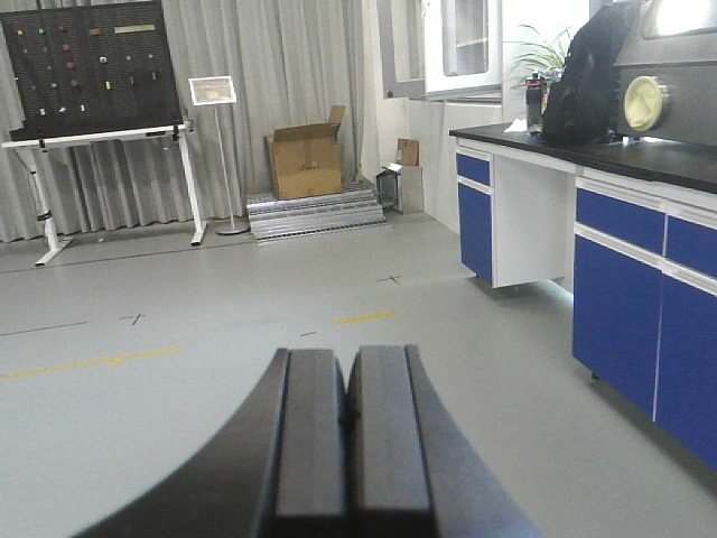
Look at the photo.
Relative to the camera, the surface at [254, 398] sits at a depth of 0.096 m.
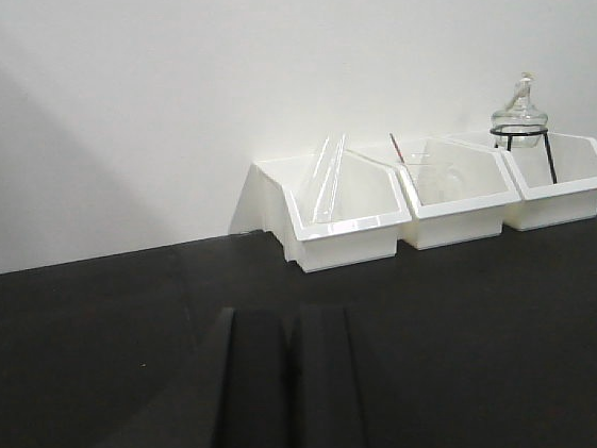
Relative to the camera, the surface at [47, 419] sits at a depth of 0.426 m.
